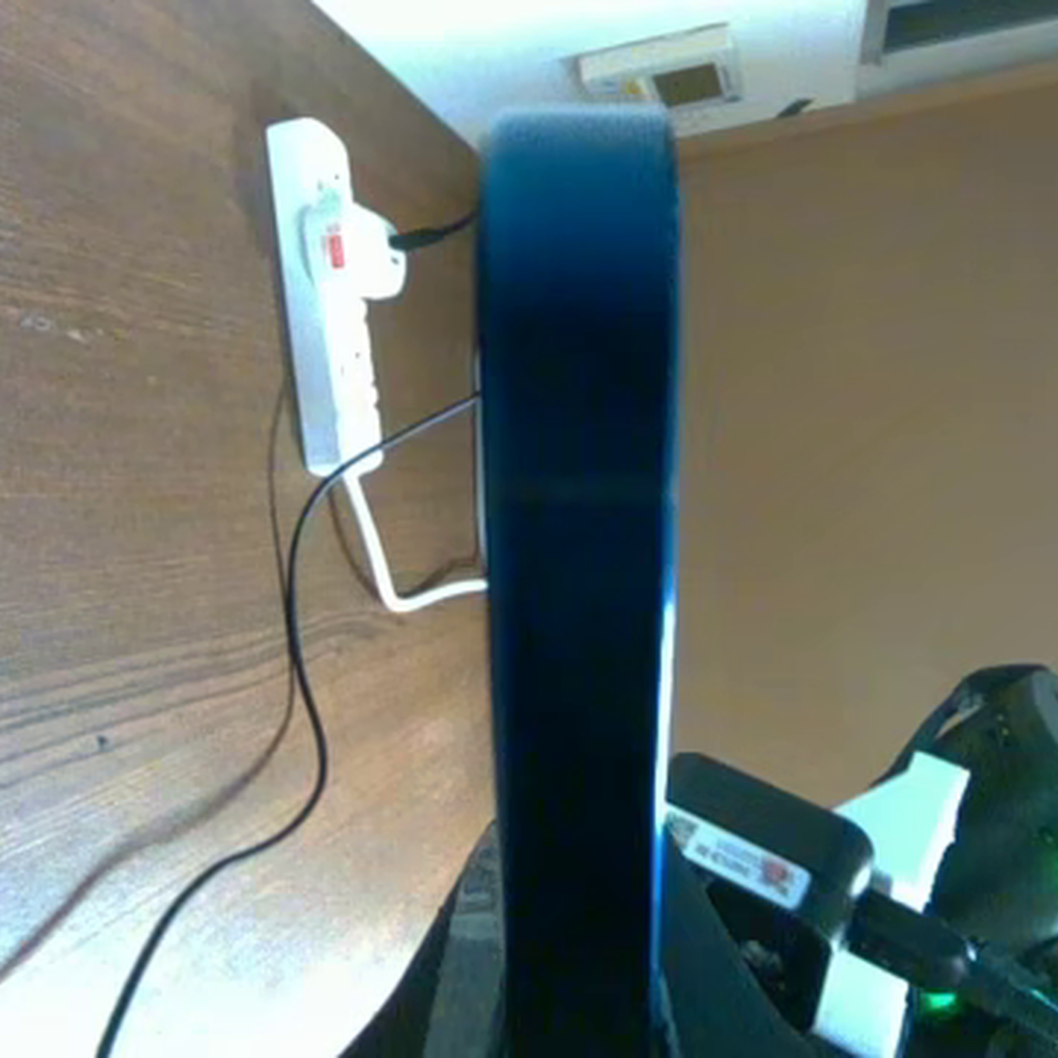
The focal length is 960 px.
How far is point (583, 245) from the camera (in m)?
0.052
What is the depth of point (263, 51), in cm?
55.8
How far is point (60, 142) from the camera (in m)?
0.391
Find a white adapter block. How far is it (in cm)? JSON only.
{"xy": [327, 312], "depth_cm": 55.2}
